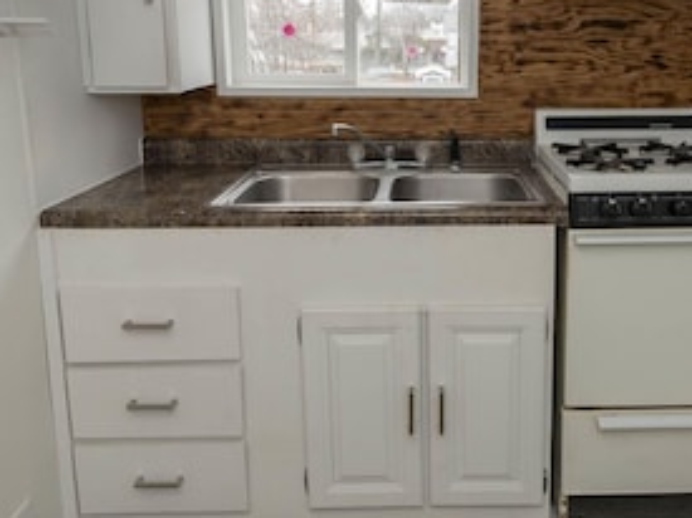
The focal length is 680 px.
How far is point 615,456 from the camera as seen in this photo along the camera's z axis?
1.93 metres

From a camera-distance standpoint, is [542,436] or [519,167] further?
[519,167]

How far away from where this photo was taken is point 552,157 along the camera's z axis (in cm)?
208

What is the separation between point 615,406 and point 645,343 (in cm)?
20

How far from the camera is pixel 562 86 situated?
7.74ft

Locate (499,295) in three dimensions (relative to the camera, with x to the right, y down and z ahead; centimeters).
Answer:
(43, 9, 183)

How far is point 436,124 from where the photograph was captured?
8.06 feet

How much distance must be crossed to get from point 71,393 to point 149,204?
1.77 feet

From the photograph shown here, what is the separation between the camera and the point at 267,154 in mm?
2519

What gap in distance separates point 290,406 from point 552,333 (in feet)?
2.45

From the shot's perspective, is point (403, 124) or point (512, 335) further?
point (403, 124)

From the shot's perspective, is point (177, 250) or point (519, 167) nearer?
point (177, 250)

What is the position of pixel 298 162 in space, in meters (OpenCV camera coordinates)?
(-0.15, -0.36, 2.51)

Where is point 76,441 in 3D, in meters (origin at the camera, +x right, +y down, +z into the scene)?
(-0.69, 0.47, 2.07)

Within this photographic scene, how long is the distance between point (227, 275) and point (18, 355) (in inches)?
20.2

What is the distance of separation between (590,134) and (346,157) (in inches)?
34.8

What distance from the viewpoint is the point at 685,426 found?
6.09ft

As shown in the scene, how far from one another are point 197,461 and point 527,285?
102 cm

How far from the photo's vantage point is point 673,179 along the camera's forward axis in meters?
1.69

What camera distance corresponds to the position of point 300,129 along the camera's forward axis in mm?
2516

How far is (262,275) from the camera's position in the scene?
1.89 metres
